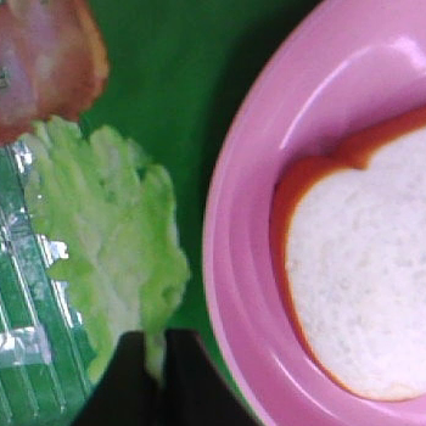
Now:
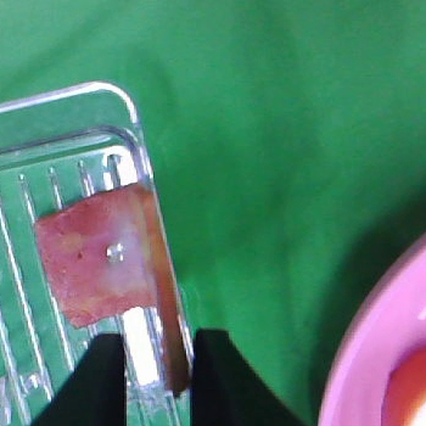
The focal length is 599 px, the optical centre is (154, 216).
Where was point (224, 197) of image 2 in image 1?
[106, 12]
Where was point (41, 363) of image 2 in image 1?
out of view
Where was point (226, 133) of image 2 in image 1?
out of view
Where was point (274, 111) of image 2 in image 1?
out of view
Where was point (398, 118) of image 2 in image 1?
out of view
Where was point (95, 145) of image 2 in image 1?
out of view
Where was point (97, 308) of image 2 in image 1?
out of view
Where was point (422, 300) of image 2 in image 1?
[299, 100]
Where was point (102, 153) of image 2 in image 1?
out of view
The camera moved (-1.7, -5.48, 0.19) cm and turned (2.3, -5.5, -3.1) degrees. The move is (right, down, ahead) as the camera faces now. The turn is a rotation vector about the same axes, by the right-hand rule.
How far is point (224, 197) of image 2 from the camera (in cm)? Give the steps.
Match in image 1: (106, 12)
Lens distortion: small
Corrected for the turn = (106, 12) rotated by (-2.3, 5.5, 3.1) degrees = (174, 38)
Shift in y = 38 - 197 = -159 px
Pixels from centre = 38 - 216 = -178 px
Depth = (focal length * move down - pixels from centre * move ahead) / shift = (599 * (-5.48) - (-178) * 0.19) / (-159) = (-3282.52 - (-33.82)) / (-159) = -3248.7 / (-159) = 20.4 cm
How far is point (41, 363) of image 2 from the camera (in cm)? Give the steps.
Match in image 1: out of view, so can't triangulate
Depth: about 22.5 cm
